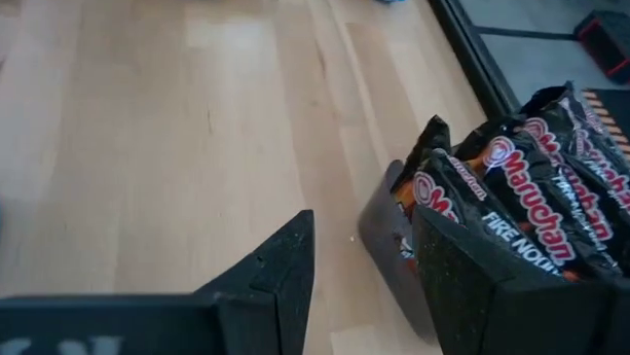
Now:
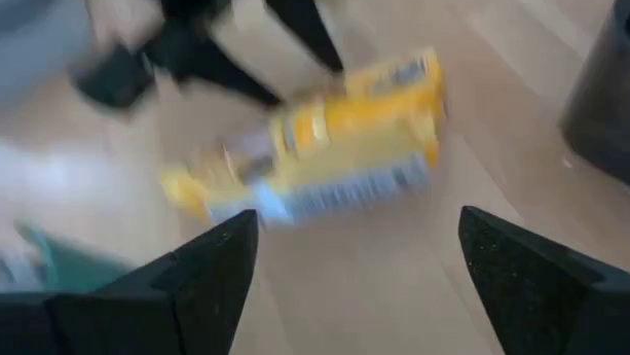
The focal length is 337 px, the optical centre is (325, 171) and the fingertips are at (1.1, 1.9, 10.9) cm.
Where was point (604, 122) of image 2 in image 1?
[374, 223]
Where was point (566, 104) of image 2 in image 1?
[366, 206]
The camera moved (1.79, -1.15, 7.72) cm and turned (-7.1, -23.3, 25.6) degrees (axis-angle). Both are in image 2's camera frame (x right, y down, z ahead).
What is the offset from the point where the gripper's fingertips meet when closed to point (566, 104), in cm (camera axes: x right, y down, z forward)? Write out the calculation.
Match in image 1: (366, 206)
Lens distortion: too large to triangulate
Estimated depth ≈ 18.0 cm
Right of the camera ≈ 13.1 cm
Down from the camera ≈ -3.6 cm
Offset = (right, down, depth) − fingertips = (13.1, -3.6, 18.0) − (1.1, 1.9, 10.9) = (12.0, -5.5, 7.1) cm
Between the fingers? no
